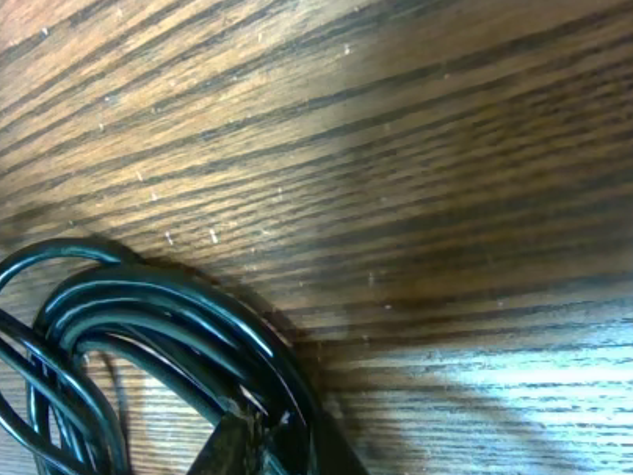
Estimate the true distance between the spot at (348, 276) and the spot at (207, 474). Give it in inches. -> Approximately 1.8 inches.
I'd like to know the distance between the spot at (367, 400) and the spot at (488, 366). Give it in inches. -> Approximately 1.1 inches.
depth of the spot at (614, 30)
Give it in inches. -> Approximately 2.7 inches.
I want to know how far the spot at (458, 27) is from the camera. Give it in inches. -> Approximately 2.9 inches.
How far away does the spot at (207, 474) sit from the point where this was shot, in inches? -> Approximately 2.6 inches.
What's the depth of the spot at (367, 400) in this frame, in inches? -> Approximately 4.4 inches.
